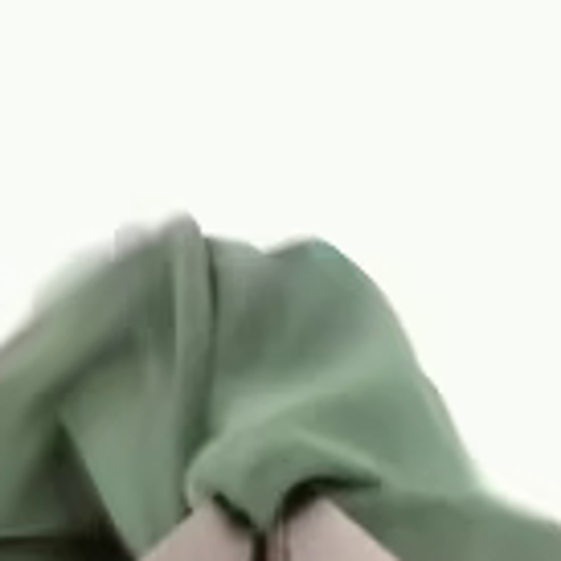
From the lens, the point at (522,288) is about 36.9 centimeters away.
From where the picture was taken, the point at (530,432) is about 35.7 centimeters away.
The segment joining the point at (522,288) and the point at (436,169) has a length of 6.4 centimeters.
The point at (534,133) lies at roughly 37.5 centimeters from the camera.
